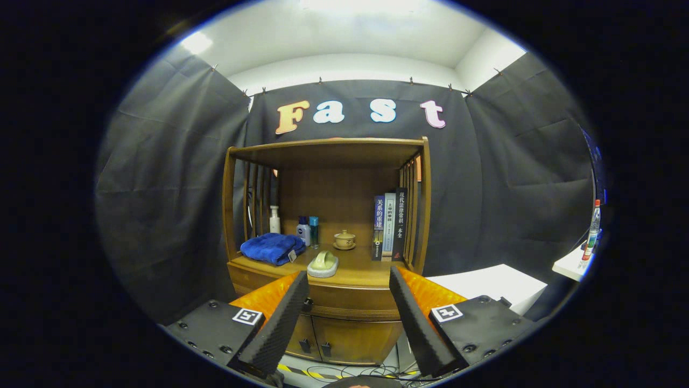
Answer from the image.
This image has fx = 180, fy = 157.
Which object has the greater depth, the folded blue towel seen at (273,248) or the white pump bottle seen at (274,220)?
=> The white pump bottle is the more distant one.
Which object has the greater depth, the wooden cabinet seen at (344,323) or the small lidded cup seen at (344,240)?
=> The small lidded cup is the more distant one.
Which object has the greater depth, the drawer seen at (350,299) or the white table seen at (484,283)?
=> The white table is the more distant one.
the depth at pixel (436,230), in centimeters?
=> Pixel (436,230) sits about 101.5 centimeters away.
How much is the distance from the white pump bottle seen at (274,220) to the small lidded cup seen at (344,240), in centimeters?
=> My estimate is 31.0 centimeters.
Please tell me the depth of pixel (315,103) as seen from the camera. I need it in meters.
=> The depth is 1.096 meters.
